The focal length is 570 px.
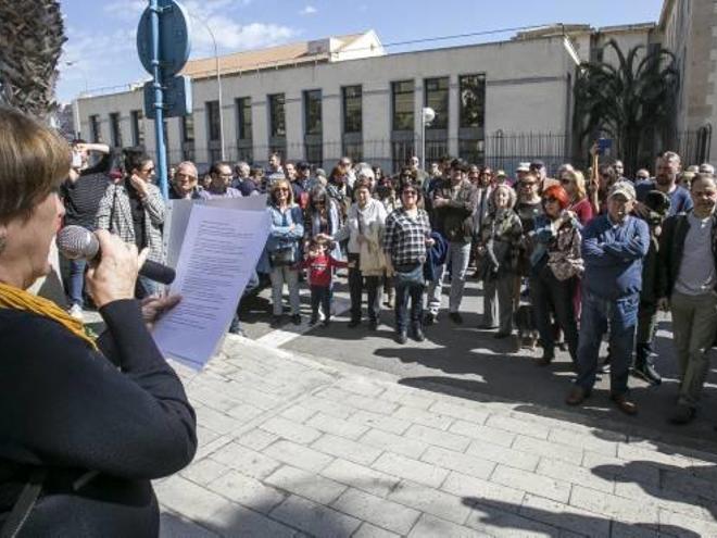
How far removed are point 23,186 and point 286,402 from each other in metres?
3.65

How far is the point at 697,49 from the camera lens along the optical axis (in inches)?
673

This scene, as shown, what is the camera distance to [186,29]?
488cm

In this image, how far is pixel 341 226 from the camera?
302 inches

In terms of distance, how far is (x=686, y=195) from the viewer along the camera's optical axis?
633cm

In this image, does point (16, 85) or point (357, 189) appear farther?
point (357, 189)

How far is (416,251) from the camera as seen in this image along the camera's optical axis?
650cm

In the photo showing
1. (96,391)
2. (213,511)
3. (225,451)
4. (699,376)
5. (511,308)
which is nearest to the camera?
(96,391)

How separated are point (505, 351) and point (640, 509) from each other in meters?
3.16

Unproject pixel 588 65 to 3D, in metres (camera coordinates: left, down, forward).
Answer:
(-10.29, -9.09, 25.23)

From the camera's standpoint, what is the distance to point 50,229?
1.16 m

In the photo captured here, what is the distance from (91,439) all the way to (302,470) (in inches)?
106

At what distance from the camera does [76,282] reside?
6651mm

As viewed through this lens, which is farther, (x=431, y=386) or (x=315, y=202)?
(x=315, y=202)

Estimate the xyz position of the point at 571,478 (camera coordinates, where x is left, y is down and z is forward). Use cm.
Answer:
(-132, 130, 349)

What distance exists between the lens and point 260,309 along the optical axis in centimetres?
805

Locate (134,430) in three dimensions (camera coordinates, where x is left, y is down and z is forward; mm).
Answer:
(400, 289, 1028)

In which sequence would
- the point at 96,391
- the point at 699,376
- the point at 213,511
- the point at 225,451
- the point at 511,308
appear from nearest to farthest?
the point at 96,391
the point at 213,511
the point at 225,451
the point at 699,376
the point at 511,308

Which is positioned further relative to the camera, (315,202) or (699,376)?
(315,202)

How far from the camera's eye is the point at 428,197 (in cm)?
1003

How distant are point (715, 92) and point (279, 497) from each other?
19.0 meters

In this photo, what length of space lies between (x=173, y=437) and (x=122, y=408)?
0.13m

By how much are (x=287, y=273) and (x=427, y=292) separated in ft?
7.79
